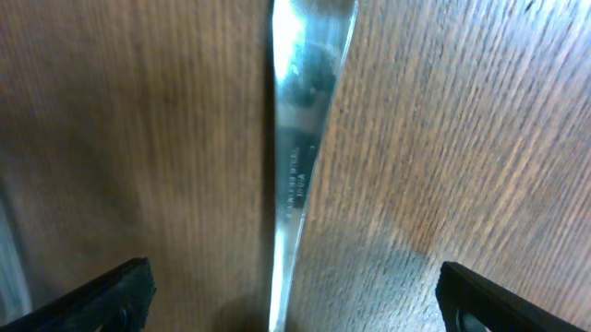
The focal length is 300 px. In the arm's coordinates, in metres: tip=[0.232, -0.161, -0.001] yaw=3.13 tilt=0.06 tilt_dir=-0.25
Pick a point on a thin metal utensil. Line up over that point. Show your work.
Thin metal utensil: pixel (312, 22)
Where the gripper would land: (294, 252)
Offset right in the image ~ 0.004 m
Offset up in the image ~ 0.072 m
Image right, in the arm's axes = (cos(yaw), sin(yaw)) = (cos(3.13), sin(3.13)) = (-1.000, 0.012)
Image up, in the arm's axes = (-sin(yaw), cos(yaw)) = (-0.012, -1.000)
Move = offset right * image right + offset up * image up = 0.004 * (-1.000, 0.012) + 0.072 * (-0.012, -1.000) = (-0.005, -0.072) m
Target = tip + move = (0.232, -0.161) + (-0.005, -0.072) = (0.227, -0.233) m
Length of the move = sqrt((-0.005)**2 + (-0.072)**2) = 0.072 m
Lined up before moving (within 0.02 m)? 0.072 >= 0.02, so no
